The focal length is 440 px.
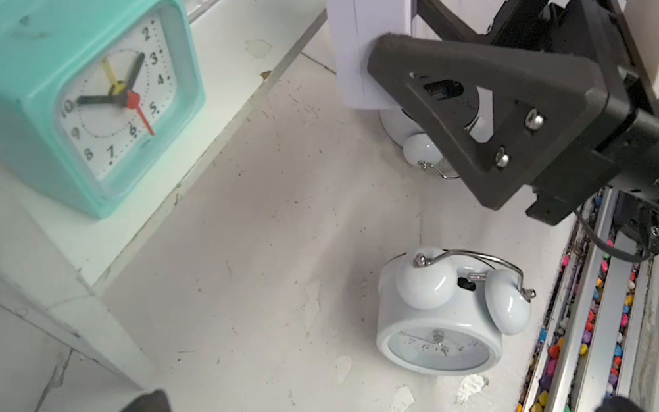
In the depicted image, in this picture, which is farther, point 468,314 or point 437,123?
point 468,314

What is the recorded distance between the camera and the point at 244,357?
0.315 m

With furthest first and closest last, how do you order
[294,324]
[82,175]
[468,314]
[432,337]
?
[294,324], [432,337], [468,314], [82,175]

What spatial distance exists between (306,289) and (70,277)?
21.5cm

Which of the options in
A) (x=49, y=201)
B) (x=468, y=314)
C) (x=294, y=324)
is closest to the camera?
(x=49, y=201)

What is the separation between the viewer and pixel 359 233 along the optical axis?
36.5cm

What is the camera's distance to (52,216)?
166 millimetres

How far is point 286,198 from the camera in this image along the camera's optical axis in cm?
36.6

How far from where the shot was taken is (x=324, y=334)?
1.078ft

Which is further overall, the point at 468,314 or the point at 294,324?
the point at 294,324

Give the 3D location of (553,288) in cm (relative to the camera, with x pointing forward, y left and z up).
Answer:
(37.7, -20.0, -6.9)

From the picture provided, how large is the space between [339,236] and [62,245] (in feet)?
0.725

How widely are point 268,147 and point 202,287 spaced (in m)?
0.118

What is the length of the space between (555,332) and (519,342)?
44 mm

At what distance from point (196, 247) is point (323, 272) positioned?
0.306 ft

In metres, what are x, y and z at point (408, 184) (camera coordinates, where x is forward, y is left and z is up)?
(0.391, -0.072, 0.019)

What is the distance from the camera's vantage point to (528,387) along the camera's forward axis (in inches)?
13.60

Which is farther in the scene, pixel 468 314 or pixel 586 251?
pixel 586 251

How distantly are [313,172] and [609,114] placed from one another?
0.265 meters

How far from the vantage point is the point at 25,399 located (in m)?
0.289

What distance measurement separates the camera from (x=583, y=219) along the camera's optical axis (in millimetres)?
408

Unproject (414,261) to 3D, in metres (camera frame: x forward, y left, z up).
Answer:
(0.254, -0.050, -0.029)

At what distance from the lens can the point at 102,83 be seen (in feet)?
0.477
